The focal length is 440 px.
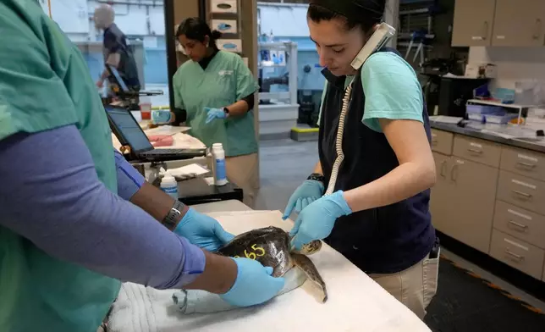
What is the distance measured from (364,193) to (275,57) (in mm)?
5948

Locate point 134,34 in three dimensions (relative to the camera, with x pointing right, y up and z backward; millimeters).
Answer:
(-1377, 1309, -4406)

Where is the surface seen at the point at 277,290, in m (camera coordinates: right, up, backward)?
(0.01, -0.28, -1.00)

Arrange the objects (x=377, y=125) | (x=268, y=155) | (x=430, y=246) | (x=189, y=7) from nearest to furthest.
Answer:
1. (x=377, y=125)
2. (x=430, y=246)
3. (x=189, y=7)
4. (x=268, y=155)

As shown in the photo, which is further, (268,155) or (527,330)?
(268,155)

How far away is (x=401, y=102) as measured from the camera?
1.02 meters

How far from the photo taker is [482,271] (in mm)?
2947

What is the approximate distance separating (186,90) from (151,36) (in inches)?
72.2

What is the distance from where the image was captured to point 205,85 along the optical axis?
3.06 m

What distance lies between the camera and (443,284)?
275 centimetres

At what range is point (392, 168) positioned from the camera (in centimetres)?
115

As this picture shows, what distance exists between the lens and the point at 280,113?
6.80 meters

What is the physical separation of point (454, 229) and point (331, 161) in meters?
2.26

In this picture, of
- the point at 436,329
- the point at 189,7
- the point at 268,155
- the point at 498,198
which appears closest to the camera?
the point at 436,329

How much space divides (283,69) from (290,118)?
0.77 metres

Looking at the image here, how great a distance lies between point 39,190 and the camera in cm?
52

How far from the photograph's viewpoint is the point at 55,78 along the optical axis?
0.57 metres

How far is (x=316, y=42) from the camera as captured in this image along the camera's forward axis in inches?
47.3

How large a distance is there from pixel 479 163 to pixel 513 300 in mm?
871

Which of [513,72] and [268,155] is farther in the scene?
[268,155]

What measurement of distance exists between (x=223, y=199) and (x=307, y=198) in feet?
1.82

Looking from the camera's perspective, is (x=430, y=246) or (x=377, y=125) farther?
(x=430, y=246)

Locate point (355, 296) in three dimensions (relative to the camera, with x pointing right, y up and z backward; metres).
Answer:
(0.19, -0.30, -1.04)
